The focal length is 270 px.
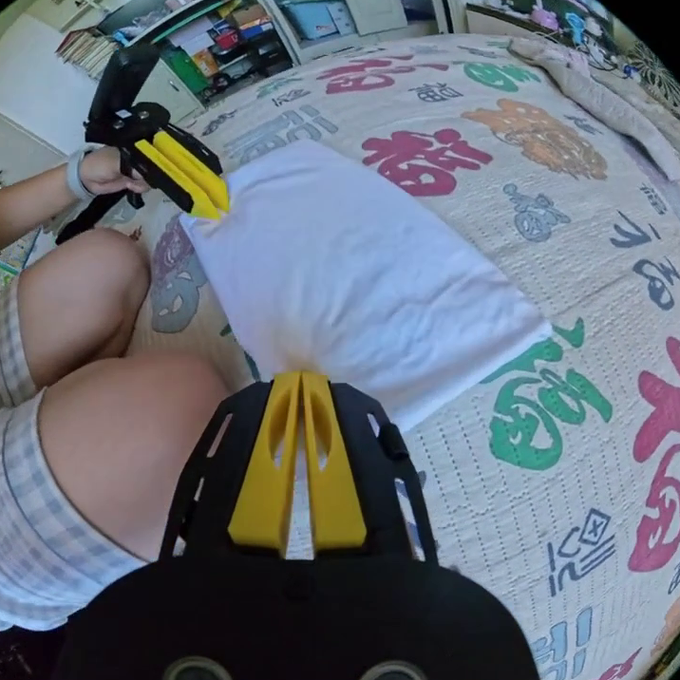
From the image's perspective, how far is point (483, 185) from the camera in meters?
0.206

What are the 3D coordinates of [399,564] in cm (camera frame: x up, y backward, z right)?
(-4.7, -4.3, 1.5)

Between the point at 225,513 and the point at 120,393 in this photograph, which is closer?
the point at 225,513

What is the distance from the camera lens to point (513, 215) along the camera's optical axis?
0.191 metres

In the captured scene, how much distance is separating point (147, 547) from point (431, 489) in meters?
0.182

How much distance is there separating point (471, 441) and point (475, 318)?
0.254ft

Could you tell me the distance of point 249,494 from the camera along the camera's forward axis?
6.0 centimetres

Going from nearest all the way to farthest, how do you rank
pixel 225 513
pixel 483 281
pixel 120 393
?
pixel 225 513 → pixel 120 393 → pixel 483 281

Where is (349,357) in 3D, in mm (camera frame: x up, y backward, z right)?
(-11, -175, 7)

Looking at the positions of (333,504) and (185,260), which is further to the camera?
(185,260)

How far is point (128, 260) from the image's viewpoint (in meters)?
0.260

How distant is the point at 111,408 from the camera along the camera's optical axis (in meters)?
0.121

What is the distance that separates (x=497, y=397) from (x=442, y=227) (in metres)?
0.132

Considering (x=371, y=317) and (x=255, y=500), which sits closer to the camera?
(x=255, y=500)

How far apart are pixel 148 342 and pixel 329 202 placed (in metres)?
0.248

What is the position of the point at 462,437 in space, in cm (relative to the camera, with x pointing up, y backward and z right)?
(-5.7, -14.9, 7.7)

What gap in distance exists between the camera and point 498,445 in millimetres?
141

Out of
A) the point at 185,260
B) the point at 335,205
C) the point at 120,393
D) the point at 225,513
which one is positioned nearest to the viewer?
the point at 225,513

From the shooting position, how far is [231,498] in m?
0.058

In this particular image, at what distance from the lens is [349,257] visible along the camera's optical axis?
0.659 ft

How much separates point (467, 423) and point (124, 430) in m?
0.211

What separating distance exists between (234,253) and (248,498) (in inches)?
8.84

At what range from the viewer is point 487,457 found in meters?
0.141
